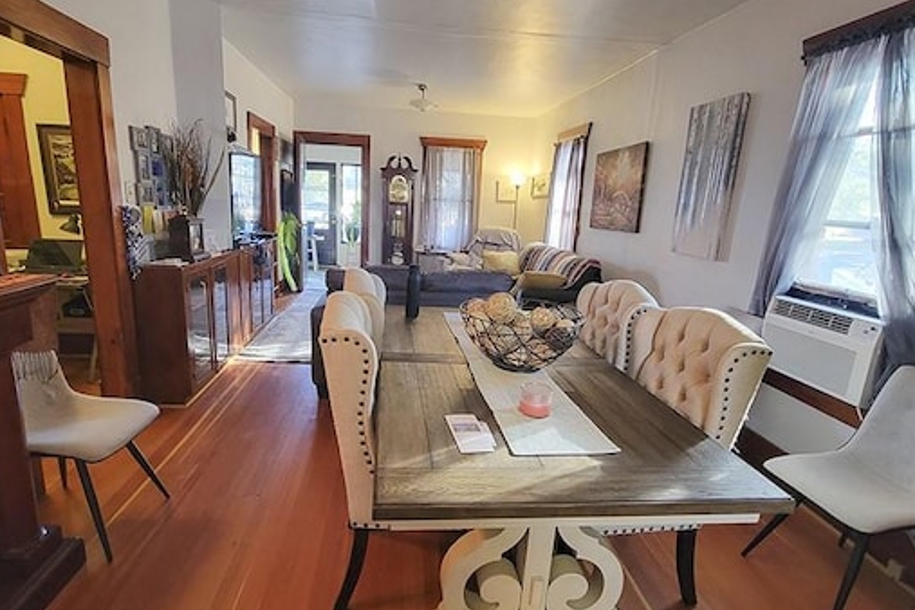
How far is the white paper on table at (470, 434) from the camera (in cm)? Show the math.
Edge pixels: (445, 415), (494, 451)
Real size ≈ 16.7 cm
Apparent size = √((494 - 445)² + (451 - 415)²) = 61 px
Focal length ≈ 490 px
Distance from the camera = focal length · real size / apparent size = 490 · 16.7 / 61 = 134.1 cm
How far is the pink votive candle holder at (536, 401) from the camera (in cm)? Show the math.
Edge pixels: (534, 384), (534, 419)
Real size ≈ 10.6 cm
Apparent size = 419 - 384 = 35 px
Distance from the camera = focal length · real size / apparent size = 490 · 10.6 / 35 = 148.4 cm
